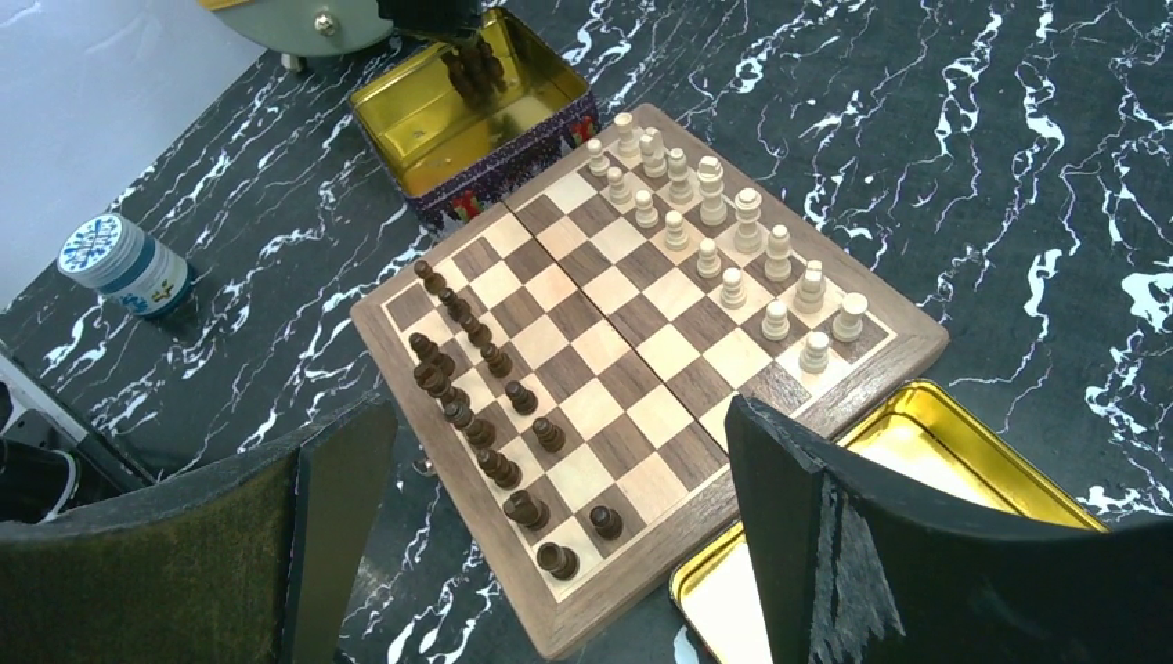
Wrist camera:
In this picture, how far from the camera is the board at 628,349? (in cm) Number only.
37.7

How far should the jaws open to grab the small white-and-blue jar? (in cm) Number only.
6.2

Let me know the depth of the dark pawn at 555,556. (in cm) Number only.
30.1

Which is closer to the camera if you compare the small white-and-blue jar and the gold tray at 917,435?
gold tray

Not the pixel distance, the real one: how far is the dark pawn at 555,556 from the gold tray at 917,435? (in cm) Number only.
20.9

